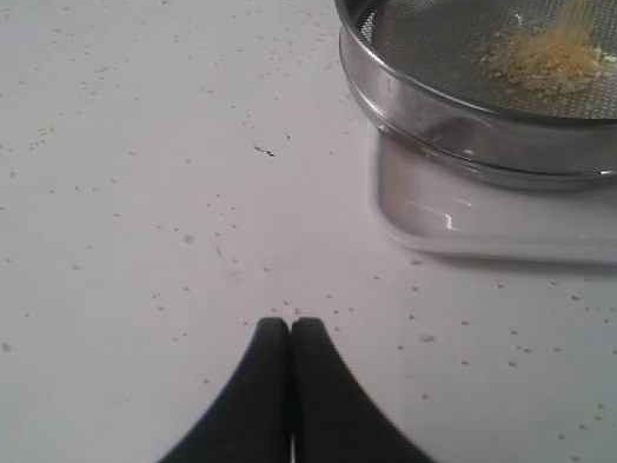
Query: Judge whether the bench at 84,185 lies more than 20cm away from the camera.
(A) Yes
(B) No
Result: A
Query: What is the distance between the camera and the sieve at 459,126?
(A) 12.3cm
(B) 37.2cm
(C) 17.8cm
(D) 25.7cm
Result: D
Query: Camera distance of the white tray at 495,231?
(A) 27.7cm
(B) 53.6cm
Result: A
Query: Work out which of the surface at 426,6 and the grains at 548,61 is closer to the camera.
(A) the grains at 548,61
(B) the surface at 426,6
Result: A
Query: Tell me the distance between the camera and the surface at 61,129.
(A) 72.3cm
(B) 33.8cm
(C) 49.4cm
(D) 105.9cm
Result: B
